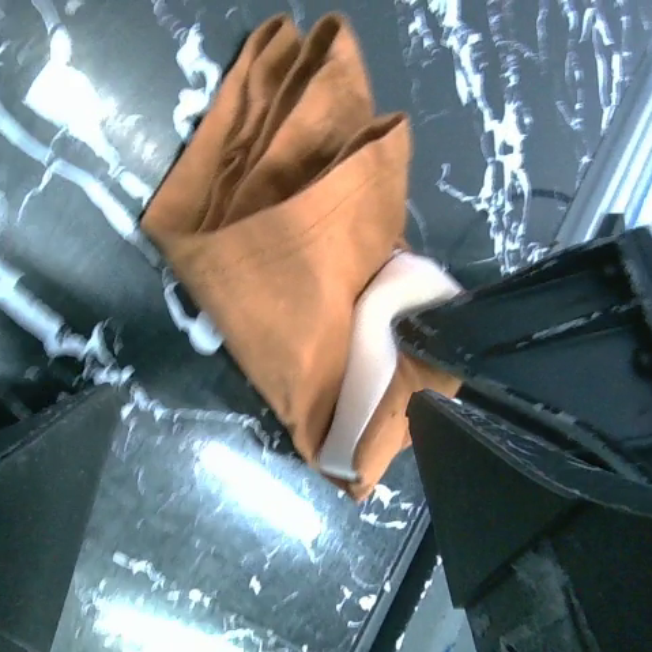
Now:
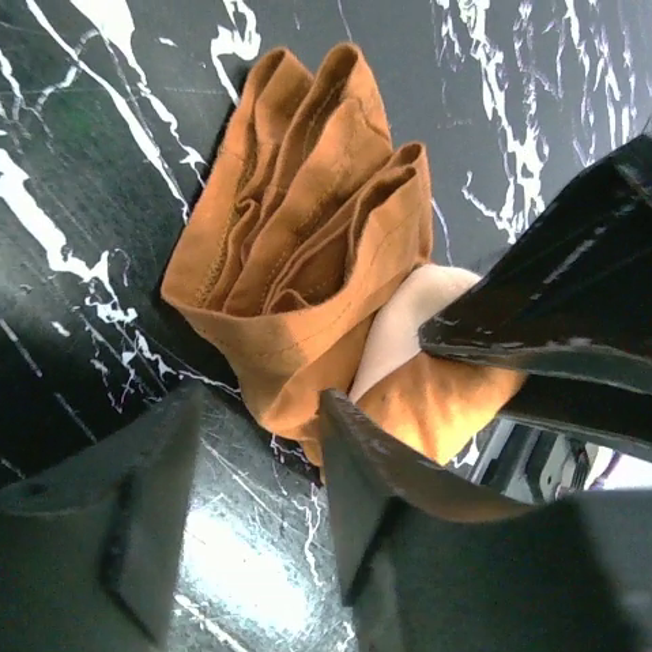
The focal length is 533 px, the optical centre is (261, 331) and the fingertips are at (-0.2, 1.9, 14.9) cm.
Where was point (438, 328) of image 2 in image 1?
[416, 331]
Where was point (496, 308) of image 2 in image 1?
[477, 334]
